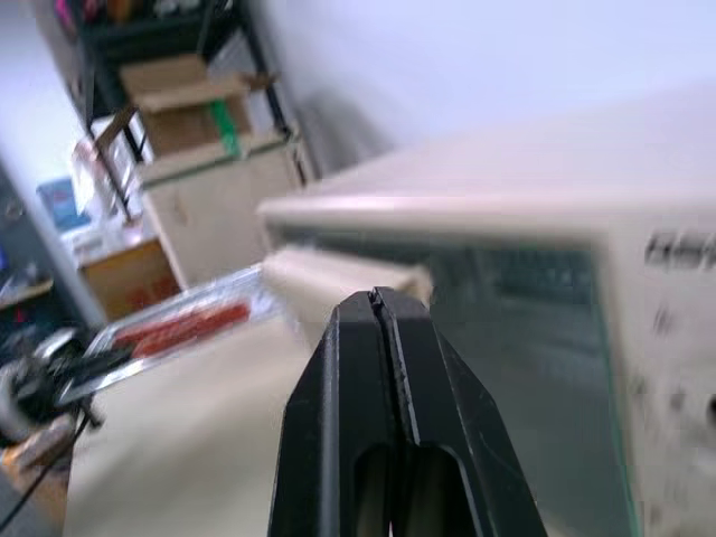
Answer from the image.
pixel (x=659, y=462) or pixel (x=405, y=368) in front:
Pixel (x=405, y=368)
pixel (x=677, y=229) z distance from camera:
0.12 meters
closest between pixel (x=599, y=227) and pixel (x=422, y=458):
Pixel (x=422, y=458)
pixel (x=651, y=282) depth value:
0.13 meters
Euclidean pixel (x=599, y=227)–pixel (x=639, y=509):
0.12 meters
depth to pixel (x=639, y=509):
0.17 meters
